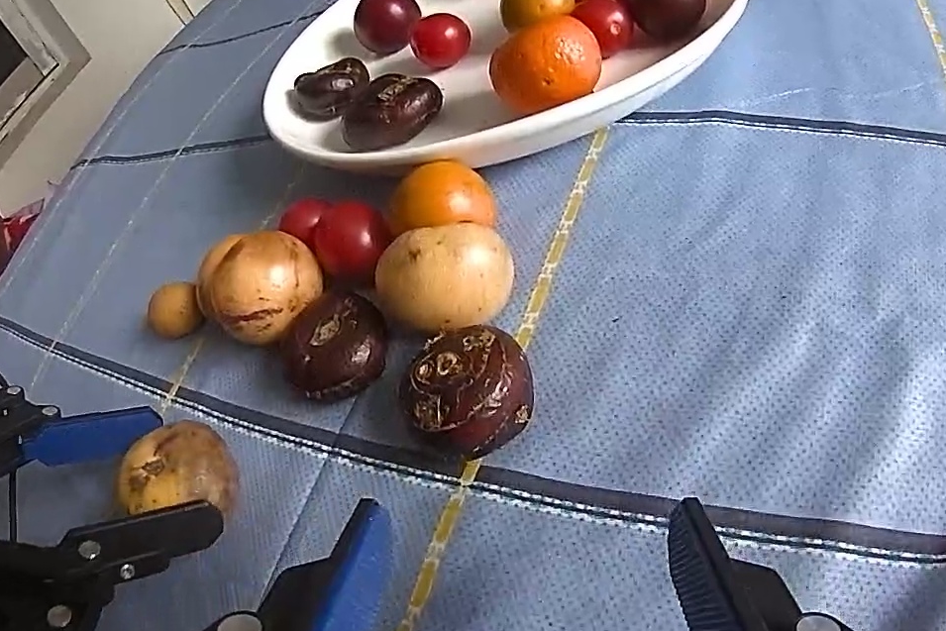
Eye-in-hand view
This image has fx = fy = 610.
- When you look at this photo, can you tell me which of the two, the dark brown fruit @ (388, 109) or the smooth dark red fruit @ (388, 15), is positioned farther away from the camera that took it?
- the smooth dark red fruit
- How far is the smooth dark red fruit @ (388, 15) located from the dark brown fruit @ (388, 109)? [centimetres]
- 9.8 cm
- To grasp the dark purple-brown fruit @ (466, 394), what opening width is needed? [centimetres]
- 3.9 cm
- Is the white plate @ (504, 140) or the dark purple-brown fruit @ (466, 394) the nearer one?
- the dark purple-brown fruit
